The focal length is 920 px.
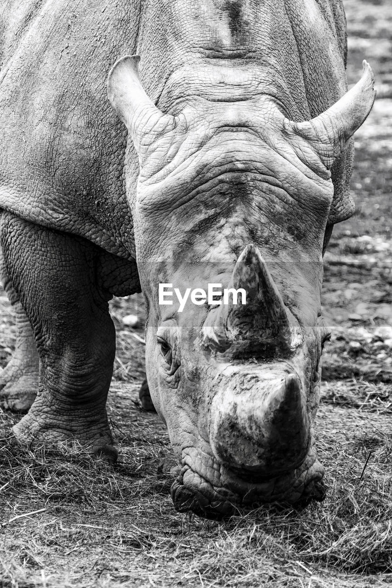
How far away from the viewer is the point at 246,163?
12.6 feet

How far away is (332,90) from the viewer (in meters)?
4.89

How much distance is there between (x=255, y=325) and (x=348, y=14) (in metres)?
22.0

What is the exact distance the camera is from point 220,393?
337cm

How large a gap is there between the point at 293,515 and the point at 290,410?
888 mm

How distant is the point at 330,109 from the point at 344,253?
5.60 metres

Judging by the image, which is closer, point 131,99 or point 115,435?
point 131,99

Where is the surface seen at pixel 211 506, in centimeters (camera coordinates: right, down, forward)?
(6, 84, 364)

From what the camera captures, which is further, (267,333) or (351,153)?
(351,153)

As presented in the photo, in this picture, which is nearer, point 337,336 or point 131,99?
point 131,99

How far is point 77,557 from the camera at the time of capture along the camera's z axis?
371cm

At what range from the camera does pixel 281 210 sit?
3824 millimetres

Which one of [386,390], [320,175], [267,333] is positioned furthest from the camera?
[386,390]

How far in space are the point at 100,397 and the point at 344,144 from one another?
211 cm

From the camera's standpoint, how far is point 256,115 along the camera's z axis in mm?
3994

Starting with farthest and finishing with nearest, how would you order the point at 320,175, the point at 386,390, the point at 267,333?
the point at 386,390
the point at 320,175
the point at 267,333

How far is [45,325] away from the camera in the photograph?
502 cm

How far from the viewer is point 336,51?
509cm

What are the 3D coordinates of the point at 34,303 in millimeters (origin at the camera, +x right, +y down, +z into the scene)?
(-878, 54, 4980)

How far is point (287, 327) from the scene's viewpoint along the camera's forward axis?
11.0 ft

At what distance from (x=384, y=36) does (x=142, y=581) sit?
1993 centimetres

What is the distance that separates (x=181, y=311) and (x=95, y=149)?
1.18 meters

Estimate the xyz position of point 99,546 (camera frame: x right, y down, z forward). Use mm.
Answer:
(-402, 1054, 3822)
